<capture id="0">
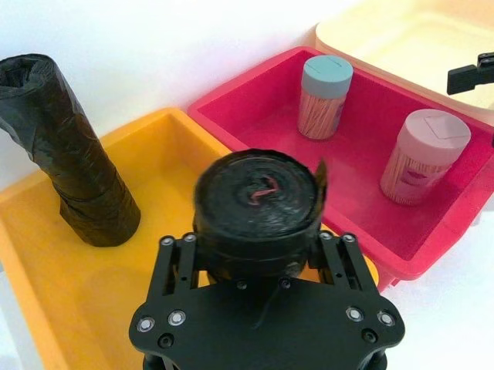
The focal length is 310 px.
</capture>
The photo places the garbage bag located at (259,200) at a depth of 11.4 cm.
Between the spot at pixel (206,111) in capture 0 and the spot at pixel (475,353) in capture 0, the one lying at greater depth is the spot at pixel (206,111) in capture 0.
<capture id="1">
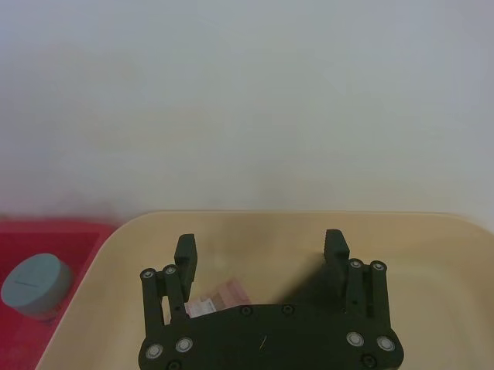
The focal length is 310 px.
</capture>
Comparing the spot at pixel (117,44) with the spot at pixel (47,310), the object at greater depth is the spot at pixel (47,310).
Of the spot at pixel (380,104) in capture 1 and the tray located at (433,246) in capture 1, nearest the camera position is the spot at pixel (380,104) in capture 1.
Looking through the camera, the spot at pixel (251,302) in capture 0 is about 11.1 cm away.
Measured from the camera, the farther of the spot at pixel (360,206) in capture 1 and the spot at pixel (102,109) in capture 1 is the spot at pixel (360,206) in capture 1.
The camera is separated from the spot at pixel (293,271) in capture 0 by 12.4 cm.
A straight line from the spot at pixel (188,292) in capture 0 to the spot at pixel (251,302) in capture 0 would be 2.4 cm long.
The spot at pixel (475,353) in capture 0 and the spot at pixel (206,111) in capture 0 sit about 30.6 cm from each other.
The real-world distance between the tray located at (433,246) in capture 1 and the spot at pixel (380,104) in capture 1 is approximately 16.2 cm.
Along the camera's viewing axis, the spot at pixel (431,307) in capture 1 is 28.4 cm out.
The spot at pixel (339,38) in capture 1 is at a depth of 17.4 cm.
